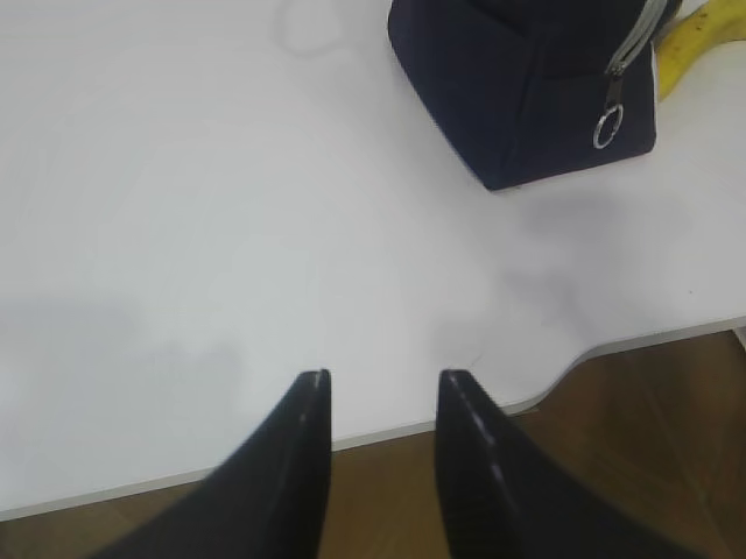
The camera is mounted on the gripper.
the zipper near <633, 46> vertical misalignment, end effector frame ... up 0.071 metres
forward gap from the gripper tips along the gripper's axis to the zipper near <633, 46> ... 0.286 metres
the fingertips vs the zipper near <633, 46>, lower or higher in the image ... lower
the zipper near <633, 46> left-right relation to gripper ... right
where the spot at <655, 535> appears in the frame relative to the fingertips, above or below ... below
